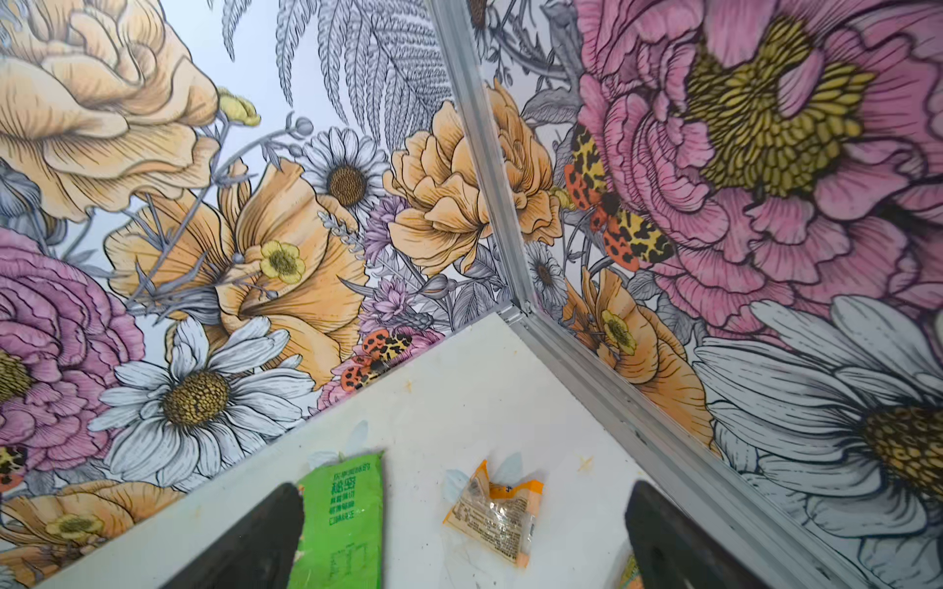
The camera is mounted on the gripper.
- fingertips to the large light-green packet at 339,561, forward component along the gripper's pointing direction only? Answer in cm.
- It's 16.1 cm.
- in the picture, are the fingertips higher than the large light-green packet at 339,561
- Yes.
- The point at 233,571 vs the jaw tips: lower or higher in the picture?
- The point at 233,571 is lower in the picture.
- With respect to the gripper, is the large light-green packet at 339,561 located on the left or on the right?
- Left, I think.
